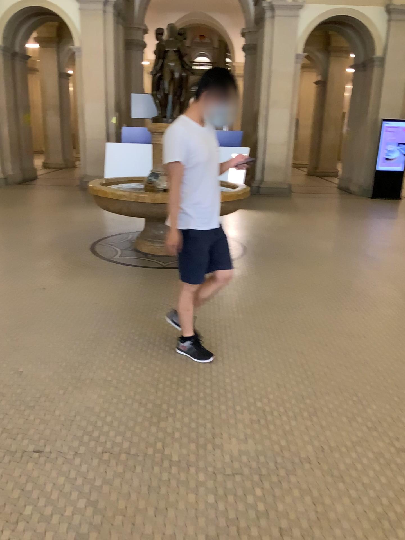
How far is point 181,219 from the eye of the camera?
8.55 feet

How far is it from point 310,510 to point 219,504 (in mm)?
359

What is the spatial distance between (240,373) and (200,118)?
1535 millimetres

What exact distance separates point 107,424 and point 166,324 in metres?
1.26

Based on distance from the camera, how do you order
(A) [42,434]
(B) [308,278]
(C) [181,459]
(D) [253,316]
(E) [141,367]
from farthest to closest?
(B) [308,278]
(D) [253,316]
(E) [141,367]
(A) [42,434]
(C) [181,459]

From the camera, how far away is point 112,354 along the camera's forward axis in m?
2.96

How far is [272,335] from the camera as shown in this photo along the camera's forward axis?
3311 millimetres

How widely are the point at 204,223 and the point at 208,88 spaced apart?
74 cm

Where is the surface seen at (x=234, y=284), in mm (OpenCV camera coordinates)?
(294, 156, 4301)

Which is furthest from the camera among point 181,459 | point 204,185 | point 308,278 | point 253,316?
point 308,278

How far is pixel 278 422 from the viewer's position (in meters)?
2.32

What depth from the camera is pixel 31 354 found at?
293 centimetres

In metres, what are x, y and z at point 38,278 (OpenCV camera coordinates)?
(-1.61, 0.10, 4.38)

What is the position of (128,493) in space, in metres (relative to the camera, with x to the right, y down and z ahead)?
(-0.30, 0.92, 1.84)

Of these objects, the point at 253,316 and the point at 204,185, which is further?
the point at 253,316

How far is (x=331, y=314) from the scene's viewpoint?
3723 mm

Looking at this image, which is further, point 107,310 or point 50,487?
point 107,310

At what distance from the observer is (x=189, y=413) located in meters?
2.37

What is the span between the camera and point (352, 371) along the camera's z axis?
2.84 m

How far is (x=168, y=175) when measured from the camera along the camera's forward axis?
2.43 meters

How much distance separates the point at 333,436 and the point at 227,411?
1.78 ft

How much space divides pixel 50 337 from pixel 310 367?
1789 mm
